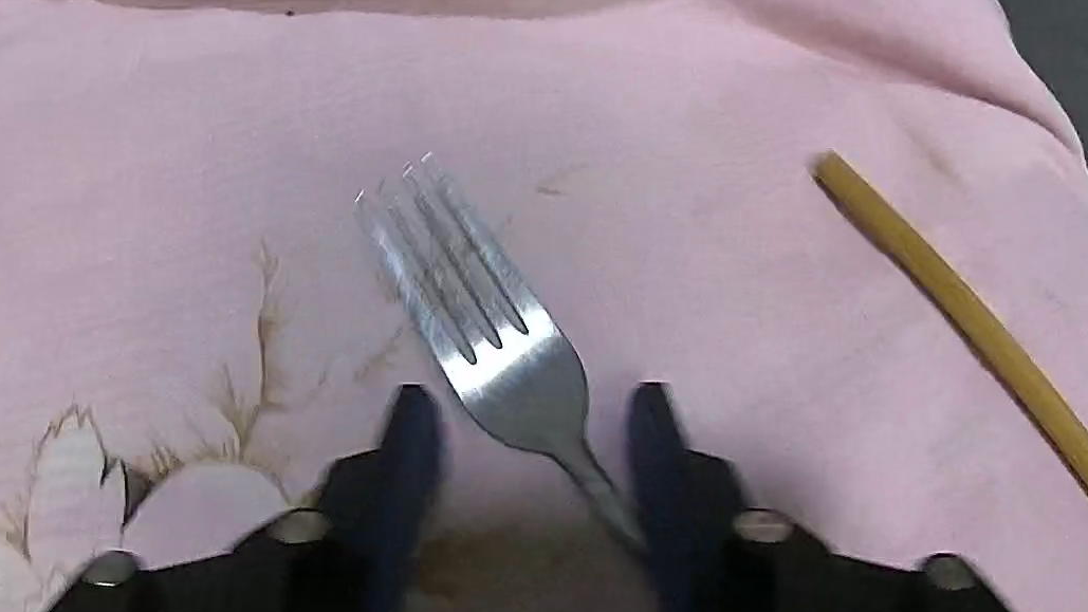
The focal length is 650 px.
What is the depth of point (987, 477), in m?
0.102
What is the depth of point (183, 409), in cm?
11.7
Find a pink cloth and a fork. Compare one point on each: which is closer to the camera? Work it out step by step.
Pink cloth: at (120, 159), depth ≈ 15.7 cm
Fork: at (483, 302), depth ≈ 13.2 cm
Depths: 13.2 < 15.7
Closer to the camera: fork
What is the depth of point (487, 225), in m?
0.143
